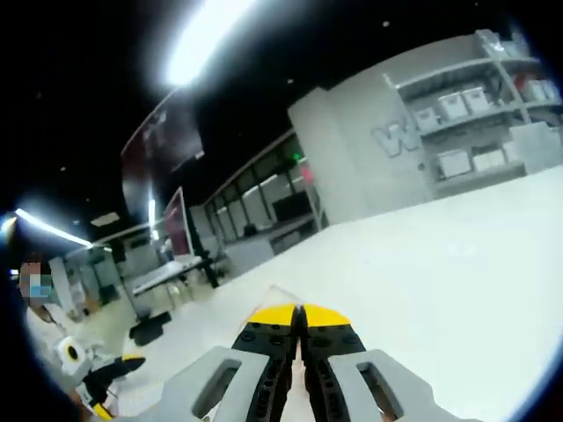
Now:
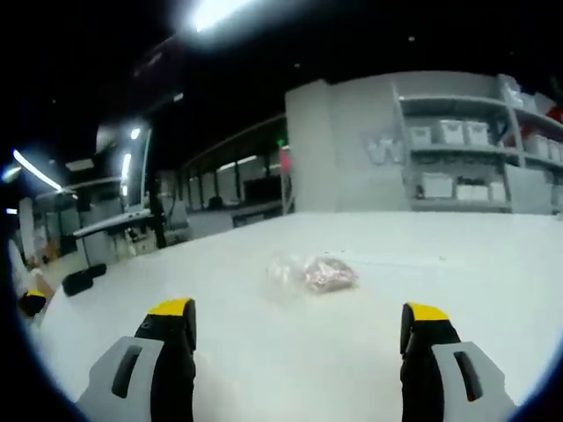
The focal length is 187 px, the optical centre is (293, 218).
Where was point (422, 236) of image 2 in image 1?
[444, 228]
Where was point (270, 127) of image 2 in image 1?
[282, 144]
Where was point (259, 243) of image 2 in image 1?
[305, 265]
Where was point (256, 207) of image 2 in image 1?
[290, 226]
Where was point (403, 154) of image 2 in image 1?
[415, 139]
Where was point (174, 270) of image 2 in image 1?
[237, 305]
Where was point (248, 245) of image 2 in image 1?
[295, 270]
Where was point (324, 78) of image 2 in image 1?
[319, 85]
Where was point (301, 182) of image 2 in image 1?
[326, 191]
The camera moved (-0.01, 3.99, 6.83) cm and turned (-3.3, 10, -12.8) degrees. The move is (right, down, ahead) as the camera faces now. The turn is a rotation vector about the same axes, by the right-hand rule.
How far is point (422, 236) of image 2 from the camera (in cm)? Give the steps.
Match in image 1: (444, 228)
Lens distortion: too large to triangulate
Depth ~ 39.4 cm
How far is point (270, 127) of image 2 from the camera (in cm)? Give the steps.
Match in image 1: (282, 144)
Lens distortion: too large to triangulate
Depth ~ 345.9 cm
